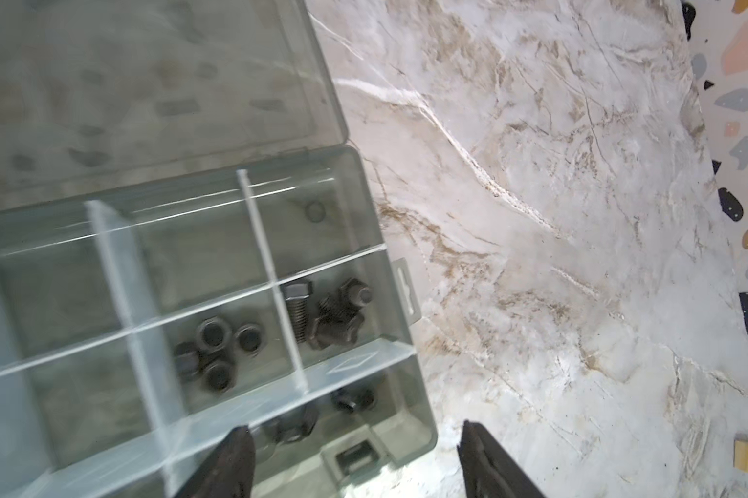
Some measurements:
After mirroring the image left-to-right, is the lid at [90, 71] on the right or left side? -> right
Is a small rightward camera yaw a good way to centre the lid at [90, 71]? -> no
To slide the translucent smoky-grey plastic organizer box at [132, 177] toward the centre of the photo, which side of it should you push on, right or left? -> left
